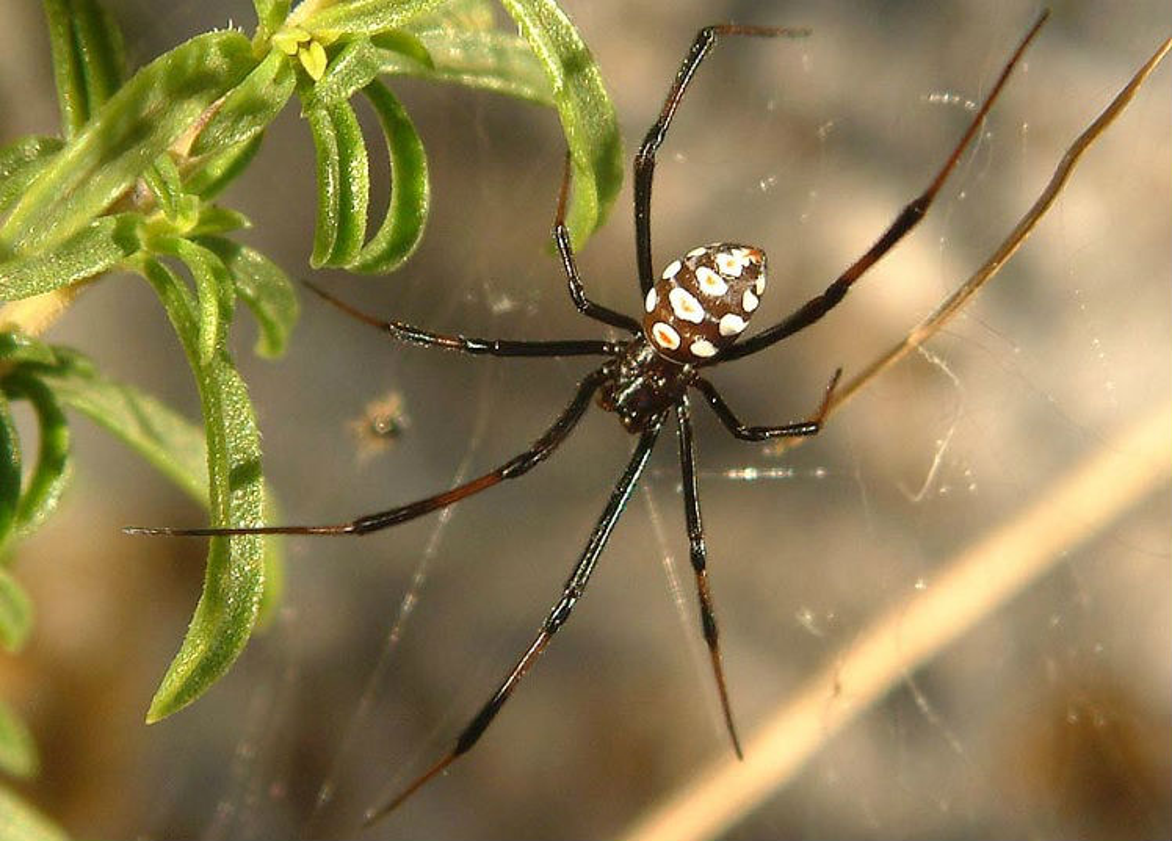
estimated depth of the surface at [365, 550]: 0.091 metres
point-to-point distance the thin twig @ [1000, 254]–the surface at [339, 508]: 0.038 metres
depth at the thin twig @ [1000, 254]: 0.075 metres
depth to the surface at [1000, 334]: 0.091 metres
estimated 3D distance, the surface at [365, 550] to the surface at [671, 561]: 0.017 metres
